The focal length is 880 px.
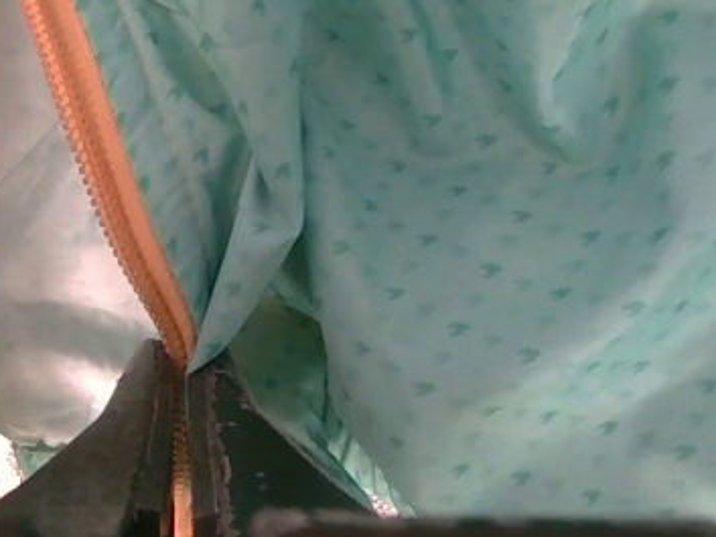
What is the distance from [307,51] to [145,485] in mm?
70

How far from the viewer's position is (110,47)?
12.4 centimetres

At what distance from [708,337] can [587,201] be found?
23 millimetres

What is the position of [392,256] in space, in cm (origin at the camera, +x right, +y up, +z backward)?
(0.5, 0.2, -13.5)

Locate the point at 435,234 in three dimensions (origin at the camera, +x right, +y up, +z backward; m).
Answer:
(0.011, 0.005, -0.134)

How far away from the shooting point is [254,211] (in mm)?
131

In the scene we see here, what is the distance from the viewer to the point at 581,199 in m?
0.127

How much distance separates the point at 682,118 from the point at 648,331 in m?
0.029

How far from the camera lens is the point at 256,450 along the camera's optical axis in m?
0.094

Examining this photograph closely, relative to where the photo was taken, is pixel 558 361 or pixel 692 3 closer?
pixel 692 3

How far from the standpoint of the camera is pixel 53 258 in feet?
0.569

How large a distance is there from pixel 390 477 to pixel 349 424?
0.011m

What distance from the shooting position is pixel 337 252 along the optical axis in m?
0.135

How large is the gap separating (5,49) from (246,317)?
73 millimetres

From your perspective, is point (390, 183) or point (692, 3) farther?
point (390, 183)

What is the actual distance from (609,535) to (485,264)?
0.099 m

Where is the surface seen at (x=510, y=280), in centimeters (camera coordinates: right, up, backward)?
(2.1, -0.2, -13.3)

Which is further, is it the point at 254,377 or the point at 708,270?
the point at 254,377

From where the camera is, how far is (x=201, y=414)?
0.350 ft

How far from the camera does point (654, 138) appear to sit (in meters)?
0.121

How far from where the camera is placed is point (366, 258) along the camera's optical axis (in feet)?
0.444
